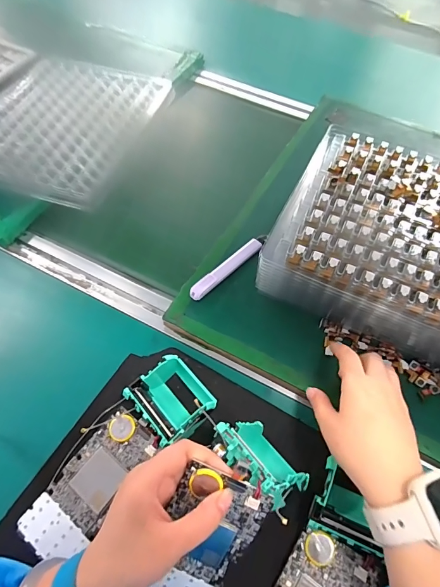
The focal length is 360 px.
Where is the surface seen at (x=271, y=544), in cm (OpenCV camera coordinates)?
(4.5, 21.8, 29.4)

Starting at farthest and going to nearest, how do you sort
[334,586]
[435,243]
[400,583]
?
[435,243], [334,586], [400,583]

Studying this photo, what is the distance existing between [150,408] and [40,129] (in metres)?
0.472

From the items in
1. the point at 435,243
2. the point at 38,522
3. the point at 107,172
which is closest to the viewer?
the point at 38,522

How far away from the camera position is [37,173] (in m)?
0.511

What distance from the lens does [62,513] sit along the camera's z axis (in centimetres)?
30.9

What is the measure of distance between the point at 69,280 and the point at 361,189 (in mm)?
364

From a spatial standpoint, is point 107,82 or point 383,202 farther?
point 107,82

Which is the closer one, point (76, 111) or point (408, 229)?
point (408, 229)

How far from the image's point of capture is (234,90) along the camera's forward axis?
2.390ft

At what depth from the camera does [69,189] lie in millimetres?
501

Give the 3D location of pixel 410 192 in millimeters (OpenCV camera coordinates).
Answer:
(216, -113, 400)

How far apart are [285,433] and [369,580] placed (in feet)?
0.427

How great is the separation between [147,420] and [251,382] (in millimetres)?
115

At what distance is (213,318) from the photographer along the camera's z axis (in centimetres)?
40.6

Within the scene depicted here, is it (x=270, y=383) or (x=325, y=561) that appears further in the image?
(x=270, y=383)

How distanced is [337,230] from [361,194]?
0.061 metres

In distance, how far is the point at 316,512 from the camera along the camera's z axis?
0.284 m

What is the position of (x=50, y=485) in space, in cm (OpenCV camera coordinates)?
(-15.4, 17.6, 32.3)

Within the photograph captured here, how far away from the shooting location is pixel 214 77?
71.4cm

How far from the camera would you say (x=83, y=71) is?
25.65 inches

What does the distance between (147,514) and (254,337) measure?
0.698 feet

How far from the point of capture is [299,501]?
306mm
